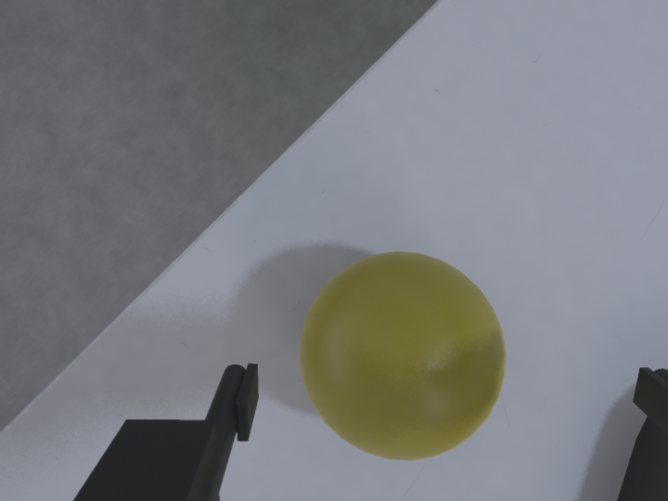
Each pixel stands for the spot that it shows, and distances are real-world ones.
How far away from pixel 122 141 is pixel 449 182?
3.642 ft

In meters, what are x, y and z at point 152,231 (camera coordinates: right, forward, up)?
(-0.419, 1.144, 0.044)

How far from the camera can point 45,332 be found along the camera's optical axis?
111.8 cm

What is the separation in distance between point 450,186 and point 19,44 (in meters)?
1.320

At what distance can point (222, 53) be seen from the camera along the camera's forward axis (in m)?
1.184

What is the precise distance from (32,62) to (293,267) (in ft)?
4.136

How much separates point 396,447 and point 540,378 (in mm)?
94

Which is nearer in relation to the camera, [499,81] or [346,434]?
[346,434]

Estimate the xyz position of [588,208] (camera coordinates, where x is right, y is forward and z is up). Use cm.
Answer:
(11.3, 21.9, 1.9)

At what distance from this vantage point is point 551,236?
0.217 meters

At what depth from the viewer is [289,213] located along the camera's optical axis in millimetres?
214

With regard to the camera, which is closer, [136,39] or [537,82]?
[537,82]

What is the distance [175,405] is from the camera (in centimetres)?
20.6

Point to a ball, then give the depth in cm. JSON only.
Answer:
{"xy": [403, 355], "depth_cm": 14.1}

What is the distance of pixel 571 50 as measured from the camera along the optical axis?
0.224 meters

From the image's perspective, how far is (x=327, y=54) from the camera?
119.3 centimetres

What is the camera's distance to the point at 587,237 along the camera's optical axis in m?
0.218

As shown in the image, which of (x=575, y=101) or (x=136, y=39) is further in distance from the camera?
(x=136, y=39)
